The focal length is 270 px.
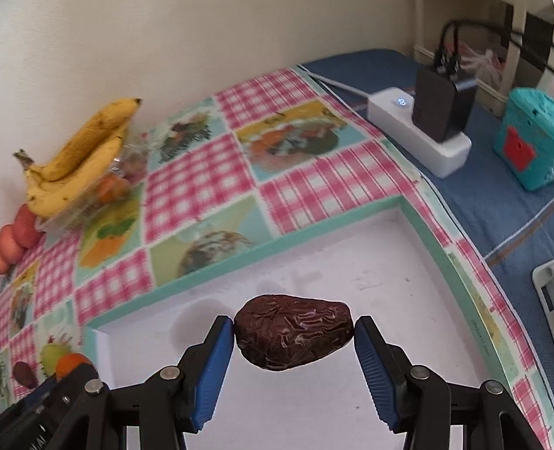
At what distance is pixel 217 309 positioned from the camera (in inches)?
7.40

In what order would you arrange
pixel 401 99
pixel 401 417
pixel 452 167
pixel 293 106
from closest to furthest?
1. pixel 401 417
2. pixel 452 167
3. pixel 401 99
4. pixel 293 106

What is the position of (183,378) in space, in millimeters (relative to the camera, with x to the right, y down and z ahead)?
(-30, 46, 69)

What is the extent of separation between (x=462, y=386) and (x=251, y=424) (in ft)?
0.44

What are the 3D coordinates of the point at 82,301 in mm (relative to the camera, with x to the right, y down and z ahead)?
(-214, 76, 226)

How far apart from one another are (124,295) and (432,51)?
1.918ft

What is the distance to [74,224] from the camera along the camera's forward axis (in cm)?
28.7

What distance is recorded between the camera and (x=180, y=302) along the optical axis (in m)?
0.19

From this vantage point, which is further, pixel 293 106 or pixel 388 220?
pixel 293 106

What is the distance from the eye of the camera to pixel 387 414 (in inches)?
2.39

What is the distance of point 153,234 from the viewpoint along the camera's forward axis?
0.784ft

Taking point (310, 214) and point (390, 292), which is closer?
point (390, 292)

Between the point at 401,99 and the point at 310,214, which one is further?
the point at 401,99

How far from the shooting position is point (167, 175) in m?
0.29

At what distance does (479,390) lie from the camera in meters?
0.05

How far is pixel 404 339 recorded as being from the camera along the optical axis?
0.14 metres

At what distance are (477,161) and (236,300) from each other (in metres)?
0.26

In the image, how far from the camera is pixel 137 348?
184mm

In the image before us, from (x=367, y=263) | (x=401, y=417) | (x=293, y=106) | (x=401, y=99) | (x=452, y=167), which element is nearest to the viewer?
(x=401, y=417)

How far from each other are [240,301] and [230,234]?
0.06 metres

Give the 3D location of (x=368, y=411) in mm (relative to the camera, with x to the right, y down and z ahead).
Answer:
(55, 112, 126)

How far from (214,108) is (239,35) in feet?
0.41

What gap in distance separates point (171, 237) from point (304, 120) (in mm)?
190
